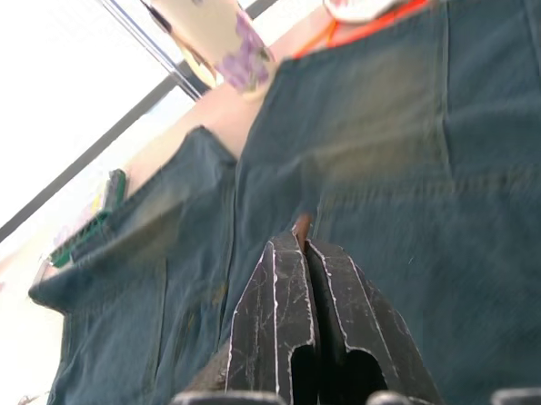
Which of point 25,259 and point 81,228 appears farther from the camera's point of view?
point 25,259

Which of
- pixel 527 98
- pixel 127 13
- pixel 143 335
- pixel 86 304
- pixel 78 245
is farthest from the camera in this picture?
pixel 127 13

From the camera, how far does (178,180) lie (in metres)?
0.446

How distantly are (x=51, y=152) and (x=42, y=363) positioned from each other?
21.30 inches

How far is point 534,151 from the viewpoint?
0.193 meters

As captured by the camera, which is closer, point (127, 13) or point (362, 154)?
point (362, 154)

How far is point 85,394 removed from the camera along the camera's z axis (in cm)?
32.2

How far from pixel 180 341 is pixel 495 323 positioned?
8.54 inches

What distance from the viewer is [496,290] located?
170 millimetres

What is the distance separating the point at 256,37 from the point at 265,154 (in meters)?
0.166

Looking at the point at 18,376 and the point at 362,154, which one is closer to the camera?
the point at 362,154

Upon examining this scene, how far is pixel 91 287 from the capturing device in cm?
41.8

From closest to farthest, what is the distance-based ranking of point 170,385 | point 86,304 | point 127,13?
1. point 170,385
2. point 86,304
3. point 127,13

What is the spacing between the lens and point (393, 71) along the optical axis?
12.47 inches

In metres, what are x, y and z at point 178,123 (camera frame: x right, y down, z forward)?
(-0.152, -0.131, 0.599)

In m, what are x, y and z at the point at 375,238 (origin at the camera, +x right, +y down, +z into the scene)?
(0.068, 0.023, 0.229)

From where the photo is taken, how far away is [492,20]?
0.908 feet

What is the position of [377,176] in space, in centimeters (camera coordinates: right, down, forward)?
(7.7, -1.8, 25.4)

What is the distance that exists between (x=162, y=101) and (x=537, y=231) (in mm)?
723

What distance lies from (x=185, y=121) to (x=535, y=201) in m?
0.503

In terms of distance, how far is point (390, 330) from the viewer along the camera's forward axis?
6.1cm

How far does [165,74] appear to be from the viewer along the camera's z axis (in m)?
0.725

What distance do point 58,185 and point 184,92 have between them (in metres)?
0.373
